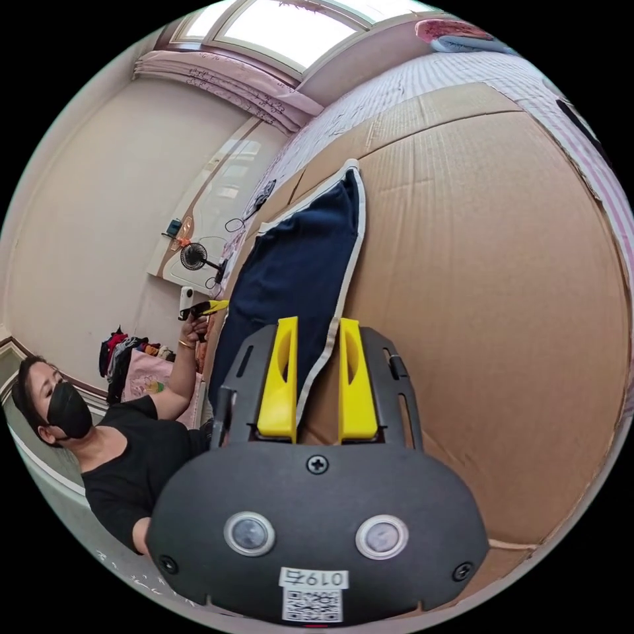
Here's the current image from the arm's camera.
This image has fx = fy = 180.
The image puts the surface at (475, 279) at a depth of 5.3 in.
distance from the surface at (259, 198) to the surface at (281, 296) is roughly 49.7 in
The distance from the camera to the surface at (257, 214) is 43.3 in.
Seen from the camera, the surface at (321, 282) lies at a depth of 12.1 in.
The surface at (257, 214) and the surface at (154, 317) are 59.5 in apart.
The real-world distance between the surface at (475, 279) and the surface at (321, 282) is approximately 8.9 in.
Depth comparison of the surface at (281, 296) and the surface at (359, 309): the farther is the surface at (281, 296).
